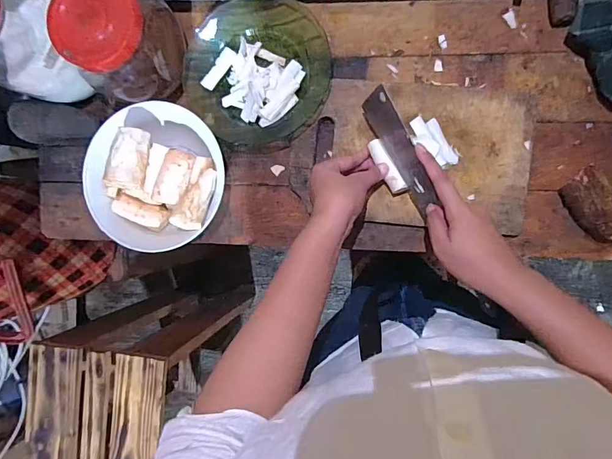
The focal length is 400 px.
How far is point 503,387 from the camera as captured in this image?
21.9 cm

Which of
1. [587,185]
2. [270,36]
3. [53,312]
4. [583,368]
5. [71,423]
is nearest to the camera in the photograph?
[583,368]

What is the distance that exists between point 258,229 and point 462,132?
300 millimetres

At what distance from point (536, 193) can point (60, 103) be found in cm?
64.3

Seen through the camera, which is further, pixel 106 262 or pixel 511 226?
pixel 106 262

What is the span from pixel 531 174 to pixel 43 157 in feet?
2.26

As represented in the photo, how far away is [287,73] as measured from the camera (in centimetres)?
52.5

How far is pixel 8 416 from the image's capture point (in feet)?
4.14

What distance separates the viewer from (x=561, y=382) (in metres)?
0.23

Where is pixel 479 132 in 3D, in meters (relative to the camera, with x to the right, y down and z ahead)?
(0.218, -0.122, 0.490)

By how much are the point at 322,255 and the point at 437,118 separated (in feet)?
0.80

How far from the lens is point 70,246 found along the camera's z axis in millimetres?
810

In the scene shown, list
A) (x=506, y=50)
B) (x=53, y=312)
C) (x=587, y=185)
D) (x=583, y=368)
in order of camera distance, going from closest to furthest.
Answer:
(x=583, y=368), (x=587, y=185), (x=506, y=50), (x=53, y=312)

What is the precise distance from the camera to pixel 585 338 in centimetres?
31.8

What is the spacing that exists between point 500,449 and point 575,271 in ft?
3.99

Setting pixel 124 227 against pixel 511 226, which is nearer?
pixel 511 226

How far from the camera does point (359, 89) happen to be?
0.52m

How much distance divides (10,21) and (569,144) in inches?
28.70

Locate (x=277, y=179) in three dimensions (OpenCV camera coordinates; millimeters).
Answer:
(-38, -69, 556)

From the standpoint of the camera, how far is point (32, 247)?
2.400ft

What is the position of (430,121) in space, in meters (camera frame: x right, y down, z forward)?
(0.159, -0.138, 0.501)

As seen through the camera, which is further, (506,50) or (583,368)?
(506,50)

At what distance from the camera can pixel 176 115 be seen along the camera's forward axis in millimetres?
535
